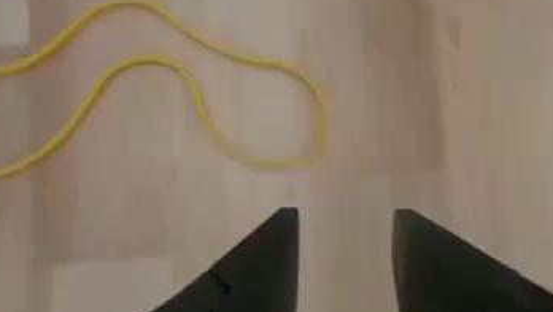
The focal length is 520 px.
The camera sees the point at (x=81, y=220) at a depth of 17.7 centimeters.
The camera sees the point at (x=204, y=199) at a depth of 17.4 centimeters.
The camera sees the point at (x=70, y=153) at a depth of 18.0 centimeters.
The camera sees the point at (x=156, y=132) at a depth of 17.8 centimeters.
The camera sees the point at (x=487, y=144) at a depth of 16.6 centimeters.
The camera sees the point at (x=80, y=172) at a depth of 17.9 centimeters.
